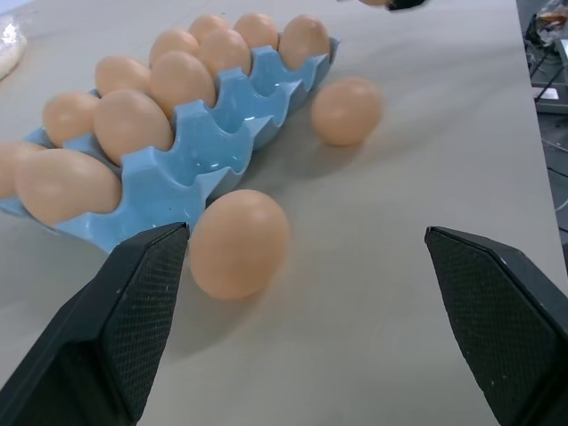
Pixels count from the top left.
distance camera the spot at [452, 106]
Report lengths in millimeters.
245 millimeters
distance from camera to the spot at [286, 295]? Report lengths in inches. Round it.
6 inches
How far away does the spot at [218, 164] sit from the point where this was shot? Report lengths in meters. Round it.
0.20 meters
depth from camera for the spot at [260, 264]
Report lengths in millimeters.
145 millimeters
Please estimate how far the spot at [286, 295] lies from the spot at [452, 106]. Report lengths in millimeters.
185 millimeters
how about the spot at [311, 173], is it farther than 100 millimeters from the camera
Yes
